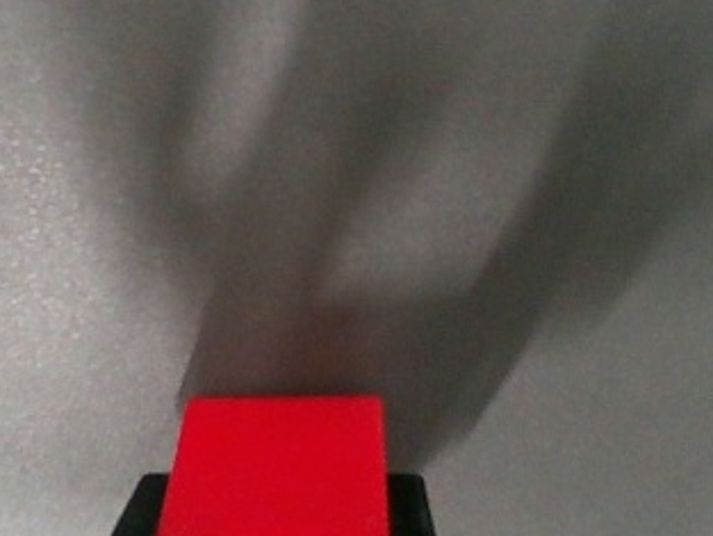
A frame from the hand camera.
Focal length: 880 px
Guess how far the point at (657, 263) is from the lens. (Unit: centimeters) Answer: The camera is 14.8 cm from the point at (657, 263).
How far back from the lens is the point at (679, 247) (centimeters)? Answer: It's 14.6 cm away.
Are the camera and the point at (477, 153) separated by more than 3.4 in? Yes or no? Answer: Yes.
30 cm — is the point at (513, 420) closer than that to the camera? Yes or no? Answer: Yes.
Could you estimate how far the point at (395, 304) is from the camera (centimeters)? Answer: Roughly 14.9 cm from the viewpoint.
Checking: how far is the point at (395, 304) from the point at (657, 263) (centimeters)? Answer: 4.4 cm or so.
